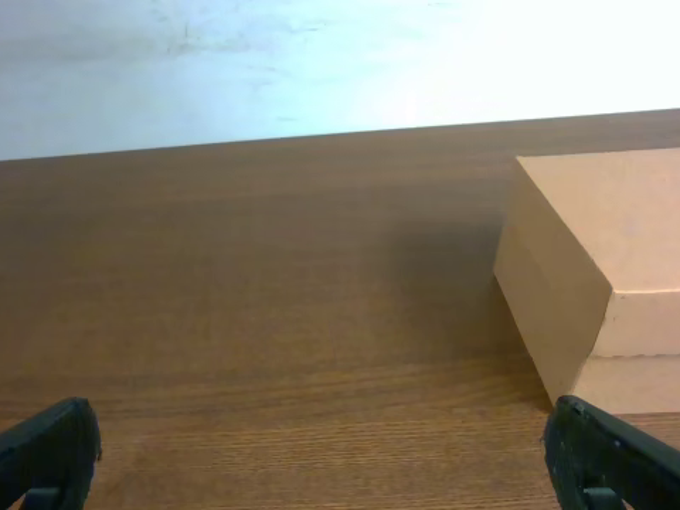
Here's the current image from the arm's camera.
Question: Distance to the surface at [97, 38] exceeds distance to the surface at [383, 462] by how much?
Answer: 11 in

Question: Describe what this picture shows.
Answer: A plain light-brown box sits at the right side of a brown wood-grain surface, with a pale area behind it and two dark gripper fingers at the bottom corners.

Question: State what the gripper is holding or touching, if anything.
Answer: The gripper isn't holding anything.

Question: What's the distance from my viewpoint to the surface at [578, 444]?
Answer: 3 in

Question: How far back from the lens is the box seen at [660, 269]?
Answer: 8 in

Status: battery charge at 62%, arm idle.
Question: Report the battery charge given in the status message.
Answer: 62%

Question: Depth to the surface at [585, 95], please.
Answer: 24 in

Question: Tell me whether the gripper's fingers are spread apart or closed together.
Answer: Spread apart

